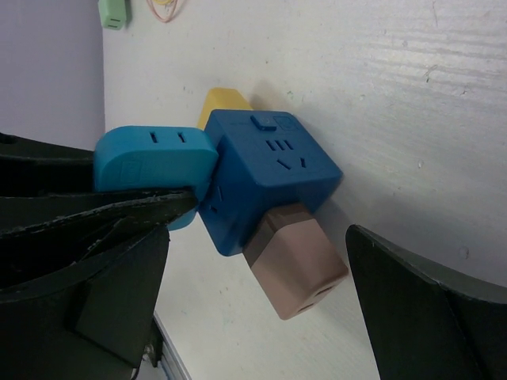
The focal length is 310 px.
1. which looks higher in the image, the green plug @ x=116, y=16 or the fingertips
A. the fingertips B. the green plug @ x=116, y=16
B. the green plug @ x=116, y=16
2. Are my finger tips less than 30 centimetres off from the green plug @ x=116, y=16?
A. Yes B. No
B. No
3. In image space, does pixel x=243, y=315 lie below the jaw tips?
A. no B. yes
B. yes
